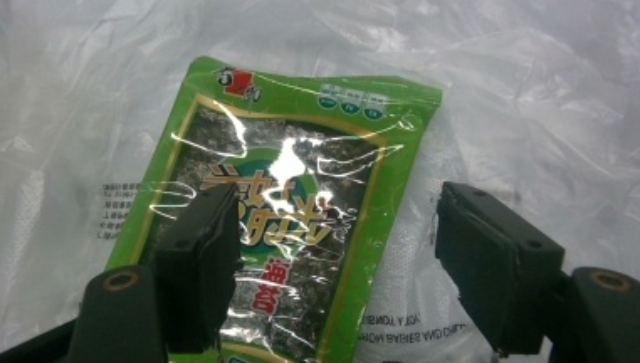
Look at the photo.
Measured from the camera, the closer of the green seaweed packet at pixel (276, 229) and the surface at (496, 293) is the surface at (496, 293).
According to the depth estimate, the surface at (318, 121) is 15.1 centimeters from the camera.
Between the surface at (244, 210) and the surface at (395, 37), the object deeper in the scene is the surface at (395, 37).
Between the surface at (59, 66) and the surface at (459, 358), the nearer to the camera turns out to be the surface at (459, 358).
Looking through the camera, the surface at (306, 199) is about 14.5 centimeters away.
